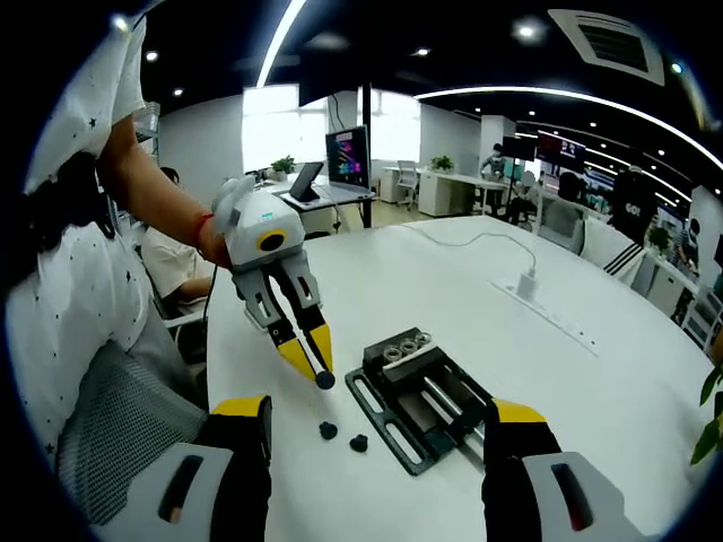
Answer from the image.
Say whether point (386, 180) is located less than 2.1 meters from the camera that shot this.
no

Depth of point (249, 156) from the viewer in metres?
3.30 meters

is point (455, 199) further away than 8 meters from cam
no

